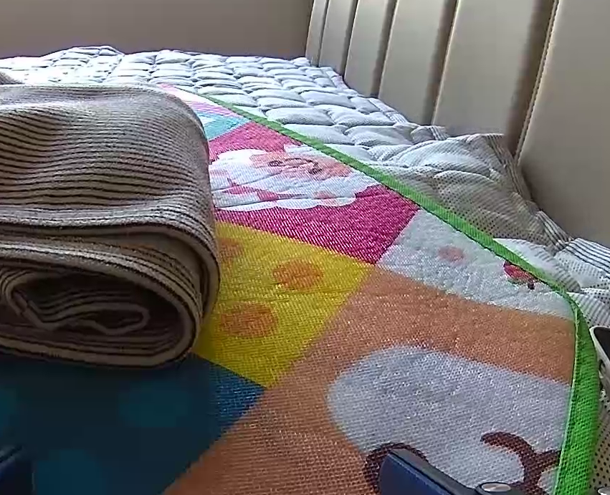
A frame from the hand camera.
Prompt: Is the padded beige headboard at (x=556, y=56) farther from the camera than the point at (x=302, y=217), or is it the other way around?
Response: The padded beige headboard at (x=556, y=56).

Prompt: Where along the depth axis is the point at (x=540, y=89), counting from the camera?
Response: 43.3 cm.

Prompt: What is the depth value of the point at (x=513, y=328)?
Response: 21.1 cm.

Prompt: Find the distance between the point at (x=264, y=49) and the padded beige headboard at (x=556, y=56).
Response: 175.2 cm.

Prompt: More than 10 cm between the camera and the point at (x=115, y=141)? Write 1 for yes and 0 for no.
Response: 1

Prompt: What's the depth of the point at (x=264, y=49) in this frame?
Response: 201.2 cm.

